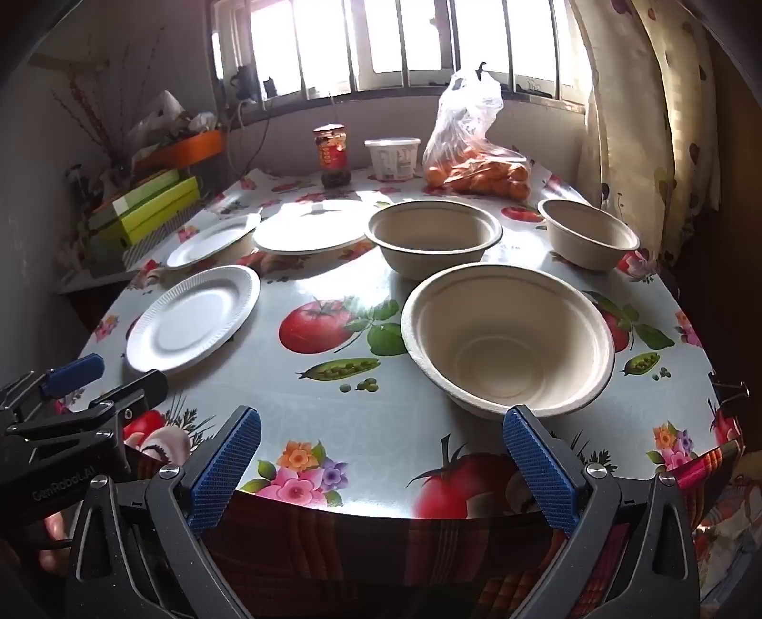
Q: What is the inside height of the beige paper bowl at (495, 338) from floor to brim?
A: Around 0.046 m
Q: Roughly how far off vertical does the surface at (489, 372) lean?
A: Around 86°
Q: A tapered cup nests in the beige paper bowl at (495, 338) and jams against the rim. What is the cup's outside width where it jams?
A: Around 0.122 m
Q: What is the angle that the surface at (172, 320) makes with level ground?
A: Around 2°
